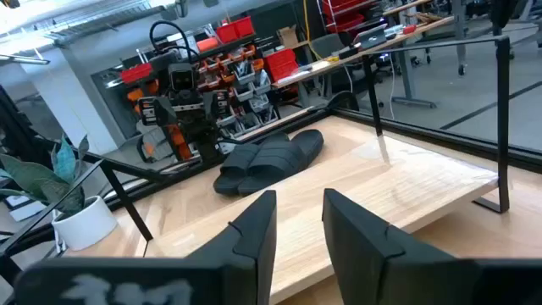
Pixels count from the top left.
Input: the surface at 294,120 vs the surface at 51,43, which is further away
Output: The surface at 51,43
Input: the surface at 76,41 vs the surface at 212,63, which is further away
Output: The surface at 76,41
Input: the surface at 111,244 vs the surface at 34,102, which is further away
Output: The surface at 34,102
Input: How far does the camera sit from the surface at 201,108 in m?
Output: Approx. 0.60 metres
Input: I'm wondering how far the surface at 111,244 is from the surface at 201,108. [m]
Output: Approx. 0.34 metres
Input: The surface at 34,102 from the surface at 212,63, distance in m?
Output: Approx. 4.29 metres
